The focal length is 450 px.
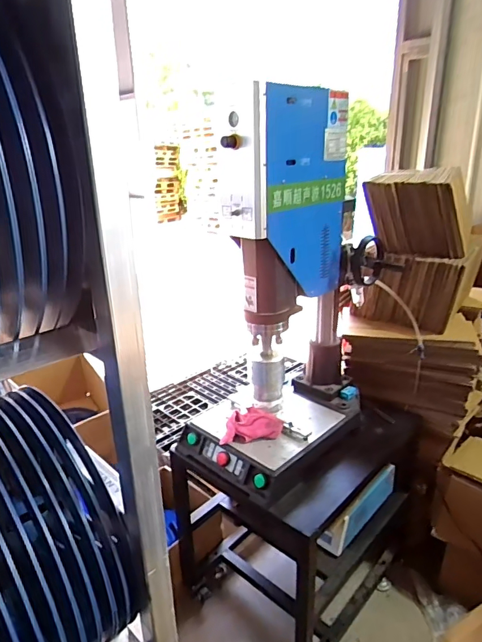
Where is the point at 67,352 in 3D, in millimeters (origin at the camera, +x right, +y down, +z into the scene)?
(-158, 29, 411)

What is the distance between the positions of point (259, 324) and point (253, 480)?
0.419m

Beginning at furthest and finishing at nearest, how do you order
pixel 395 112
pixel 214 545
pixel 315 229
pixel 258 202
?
pixel 395 112 → pixel 214 545 → pixel 315 229 → pixel 258 202

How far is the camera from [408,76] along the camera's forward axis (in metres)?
2.352

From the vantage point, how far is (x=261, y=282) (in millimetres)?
1148

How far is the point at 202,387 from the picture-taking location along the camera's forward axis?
2636 millimetres

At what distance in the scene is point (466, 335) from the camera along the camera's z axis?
1.539 metres

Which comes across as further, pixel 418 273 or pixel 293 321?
pixel 293 321

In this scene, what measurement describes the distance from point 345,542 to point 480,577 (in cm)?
46.5

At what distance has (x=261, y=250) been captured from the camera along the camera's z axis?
113.1 cm

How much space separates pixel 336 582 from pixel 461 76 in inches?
82.73

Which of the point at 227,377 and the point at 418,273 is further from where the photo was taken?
the point at 227,377

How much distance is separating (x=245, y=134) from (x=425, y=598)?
1645mm

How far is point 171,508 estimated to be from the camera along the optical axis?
1594 mm

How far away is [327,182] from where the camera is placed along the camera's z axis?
121.8cm

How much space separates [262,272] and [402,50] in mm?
1980

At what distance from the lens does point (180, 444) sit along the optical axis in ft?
4.536

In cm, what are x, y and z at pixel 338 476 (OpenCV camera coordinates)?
(27.9, 44.8, 129.8)

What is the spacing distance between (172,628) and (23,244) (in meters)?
0.461

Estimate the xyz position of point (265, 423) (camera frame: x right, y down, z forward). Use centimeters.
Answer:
(6.9, 29.4, 129.7)

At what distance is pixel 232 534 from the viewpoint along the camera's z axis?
65.79 inches

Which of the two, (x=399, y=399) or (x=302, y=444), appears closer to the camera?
(x=302, y=444)

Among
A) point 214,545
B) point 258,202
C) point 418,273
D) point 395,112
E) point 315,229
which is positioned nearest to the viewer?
point 258,202
